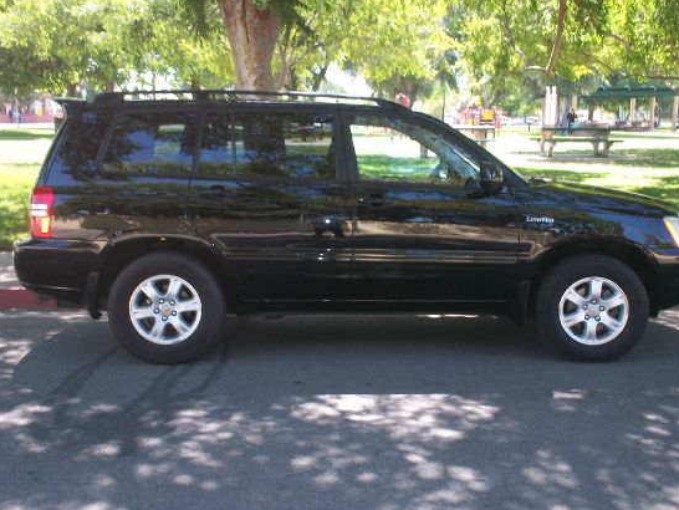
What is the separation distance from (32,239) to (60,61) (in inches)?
1543

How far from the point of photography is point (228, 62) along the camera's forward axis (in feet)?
81.4

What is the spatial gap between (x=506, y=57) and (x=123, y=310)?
1837 cm

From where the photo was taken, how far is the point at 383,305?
623 centimetres

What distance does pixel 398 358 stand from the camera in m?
6.39

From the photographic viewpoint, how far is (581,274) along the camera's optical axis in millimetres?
6113

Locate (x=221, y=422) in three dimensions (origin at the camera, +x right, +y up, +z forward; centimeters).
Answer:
(-68, -97, 502)

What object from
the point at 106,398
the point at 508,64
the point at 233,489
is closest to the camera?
the point at 233,489

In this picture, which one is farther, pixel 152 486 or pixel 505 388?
pixel 505 388

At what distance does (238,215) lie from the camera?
6.05 metres

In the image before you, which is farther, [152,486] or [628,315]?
[628,315]

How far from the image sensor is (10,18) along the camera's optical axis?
27.8 m

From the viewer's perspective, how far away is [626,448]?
460cm

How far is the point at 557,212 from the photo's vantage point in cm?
608

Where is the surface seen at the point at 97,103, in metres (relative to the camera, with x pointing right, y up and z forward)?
(-1.73, 1.08, 6.25)

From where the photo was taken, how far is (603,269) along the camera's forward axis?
20.1 feet

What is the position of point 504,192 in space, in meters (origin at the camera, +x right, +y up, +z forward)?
(1.16, 0.44, 6.09)

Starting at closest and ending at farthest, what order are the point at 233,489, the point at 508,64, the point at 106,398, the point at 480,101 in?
the point at 233,489
the point at 106,398
the point at 508,64
the point at 480,101

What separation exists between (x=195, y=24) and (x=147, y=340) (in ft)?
25.1

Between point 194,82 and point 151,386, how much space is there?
29.6 metres

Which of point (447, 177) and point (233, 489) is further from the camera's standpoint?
point (447, 177)

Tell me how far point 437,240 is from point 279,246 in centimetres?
110

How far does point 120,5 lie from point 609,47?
14902 mm
